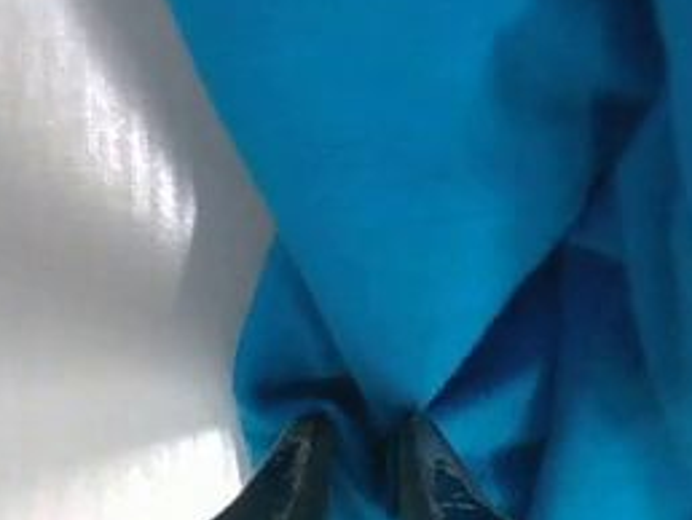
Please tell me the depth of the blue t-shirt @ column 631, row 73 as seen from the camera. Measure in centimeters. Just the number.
12.2
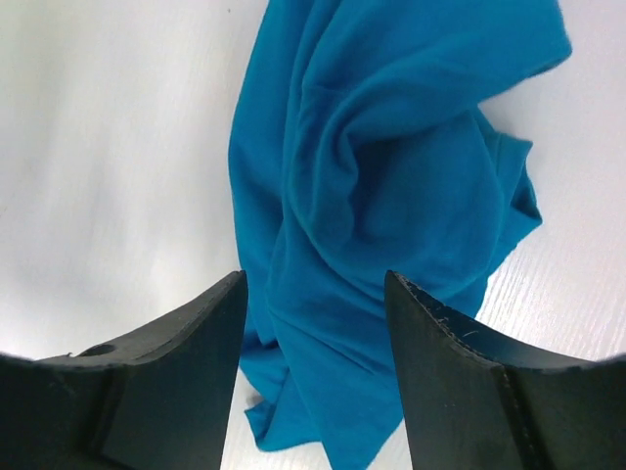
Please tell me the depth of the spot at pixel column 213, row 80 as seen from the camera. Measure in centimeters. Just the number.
24.5
